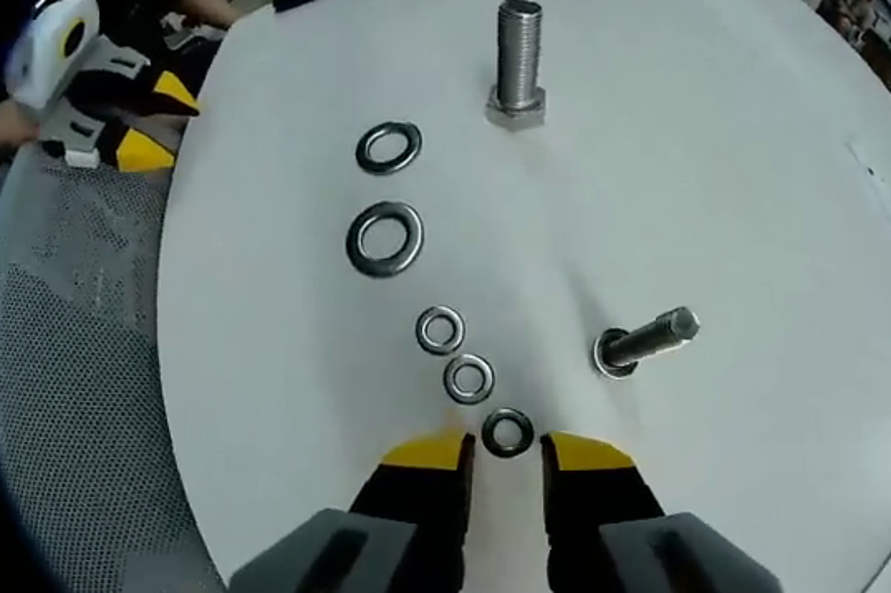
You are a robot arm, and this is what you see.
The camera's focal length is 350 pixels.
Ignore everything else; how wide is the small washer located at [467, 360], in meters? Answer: ~0.019 m.
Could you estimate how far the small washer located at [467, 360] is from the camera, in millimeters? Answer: ~132 mm.
